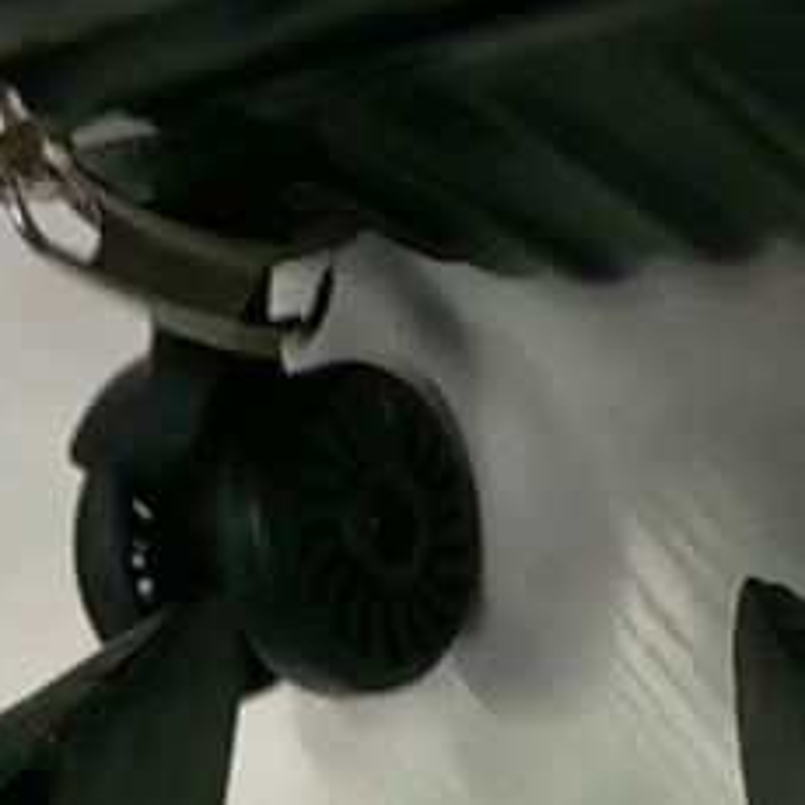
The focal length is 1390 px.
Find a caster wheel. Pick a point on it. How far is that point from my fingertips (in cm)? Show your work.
Where the fingertips would meet: at (483, 623), depth ≈ 14.9 cm
Caster wheel: at (341, 523), depth ≈ 19.7 cm
Forward = object depth − fingertip depth = 19.7 − 14.9 = 4.8 cm
Right of the fingertips ≈ -2.2 cm
Down from the fingertips ≈ -0.8 cm
Total distance = √(forward² + right² + down²) = √(4.8² + (-2.2)² + (-0.8)²) = 5.3 cm
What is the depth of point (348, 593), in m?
0.20
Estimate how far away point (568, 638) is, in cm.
22.1
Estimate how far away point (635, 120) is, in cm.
13.4
